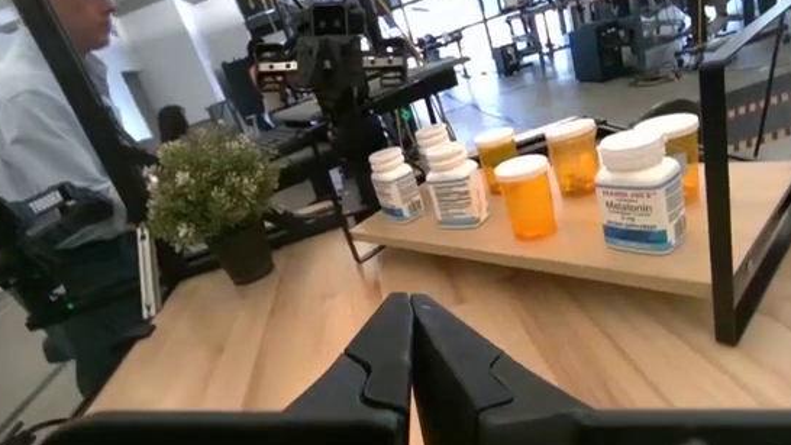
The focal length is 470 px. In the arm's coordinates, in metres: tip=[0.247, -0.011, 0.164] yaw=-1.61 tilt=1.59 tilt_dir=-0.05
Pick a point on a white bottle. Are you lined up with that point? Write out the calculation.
White bottle: pixel (454, 177)
Spot straight below the gripper: below the image
Offset right in the image ≈ 0.054 m
Offset up in the image ≈ 0.354 m
Image right, in the arm's axes = (cos(yaw), sin(yaw)) = (cos(-1.61), sin(-1.61)) = (-0.039, -0.999)
Image up, in the arm's axes = (-sin(yaw), cos(yaw)) = (0.999, -0.039)
Move = offset right × image right + offset up × image up = 0.054 × (-0.039, -0.999) + 0.354 × (0.999, -0.039) = (0.352, -0.068) m
New position = tip + move = (0.247, -0.011) + (0.352, -0.068) = (0.599, -0.079) m
Length of the move = √(0.352² + (-0.068)²) = 0.359 m
Lined up (within 0.02 m)? 0.359 ≥ 0.02, so no
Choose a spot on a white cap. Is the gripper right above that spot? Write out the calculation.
White cap: pixel (525, 167)
Spot straight below the gripper: below the image
Offset right in the image ≈ 0.105 m
Offset up in the image ≈ 0.286 m
Image right, in the arm's axes = (cos(yaw), sin(yaw)) = (cos(-1.61), sin(-1.61)) = (-0.039, -0.999)
Image up, in the arm's axes = (-sin(yaw), cos(yaw)) = (0.999, -0.039)
Move = offset right × image right + offset up × image up = 0.105 × (-0.039, -0.999) + 0.286 × (0.999, -0.039) = (0.282, -0.116) m
New position = tip + move = (0.247, -0.011) + (0.282, -0.116) = (0.529, -0.127) m
Length of the move = √(0.282² + (-0.116)²) = 0.305 m
Lined up (within 0.02 m)? 0.305 ≥ 0.02, so no
